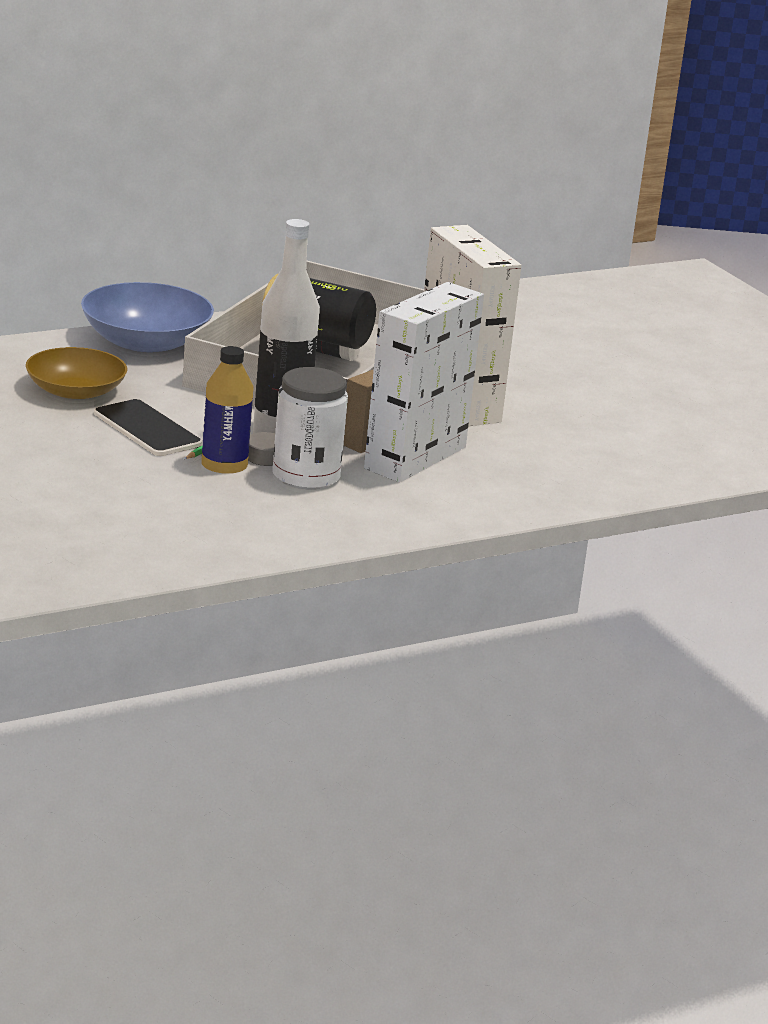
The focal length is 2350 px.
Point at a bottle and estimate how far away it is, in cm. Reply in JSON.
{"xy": [227, 415], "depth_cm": 302.3}
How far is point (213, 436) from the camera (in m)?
3.041
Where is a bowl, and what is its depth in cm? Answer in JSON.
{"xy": [146, 314], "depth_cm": 348.6}
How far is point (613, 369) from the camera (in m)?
3.503
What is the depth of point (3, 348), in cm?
336.0
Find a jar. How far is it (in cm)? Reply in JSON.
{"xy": [310, 428], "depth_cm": 299.5}
